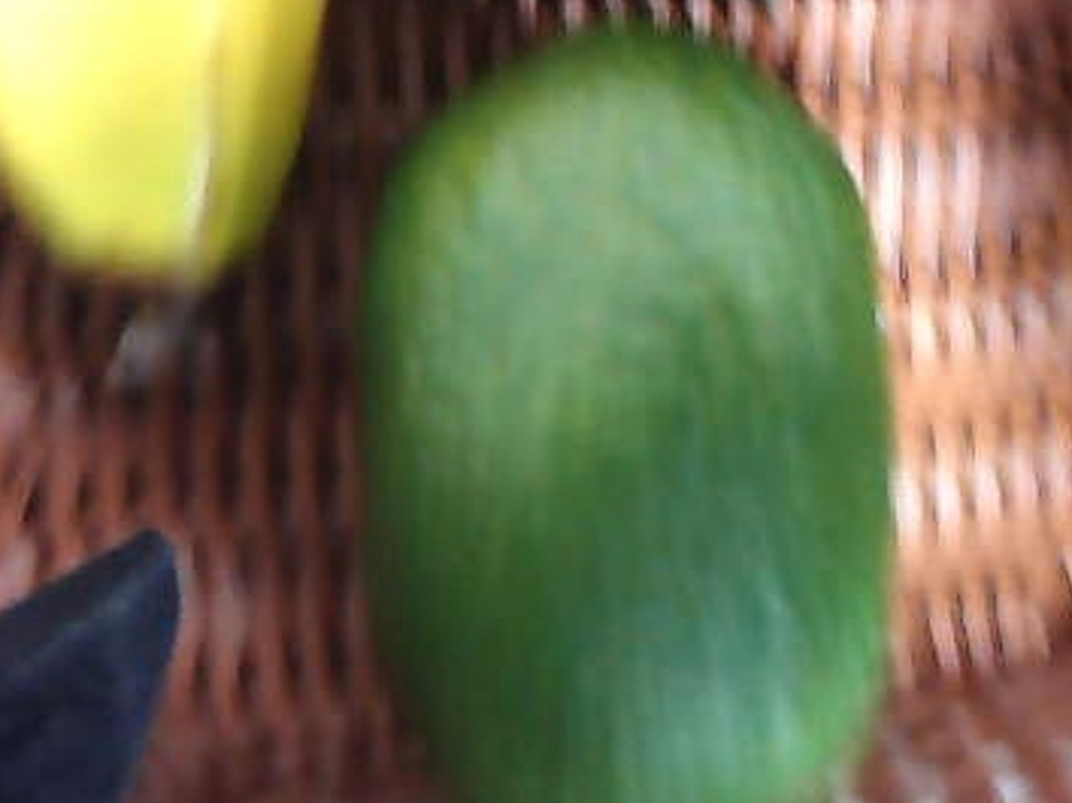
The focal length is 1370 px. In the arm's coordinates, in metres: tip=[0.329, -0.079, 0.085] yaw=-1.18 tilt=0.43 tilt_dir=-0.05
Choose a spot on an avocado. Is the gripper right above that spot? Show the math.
Avocado: at (625, 443)
Spot straight below the gripper: (703, 561)
Error right in the picture ≈ -0.008 m
Error up in the picture ≈ 0.011 m
Picture right, in the arm's axes = (cos(yaw), sin(yaw)) = (cos(-1.18), sin(-1.18)) = (0.381, -0.925)
Picture up, in the arm's axes = (-sin(yaw), cos(yaw)) = (0.925, 0.381)
Move = error right · picture right + error up · picture up = -0.008 · (0.381, -0.925) + 0.011 · (0.925, 0.381) = (0.007, 0.012) m
Target = tip + move = (0.329, -0.079) + (0.007, 0.012) = (0.336, -0.067) m
Distance to move = √(0.007² + 0.012²) = 0.014 m
Lined up (within 0.02 m)? 0.014 < 0.02, so yes
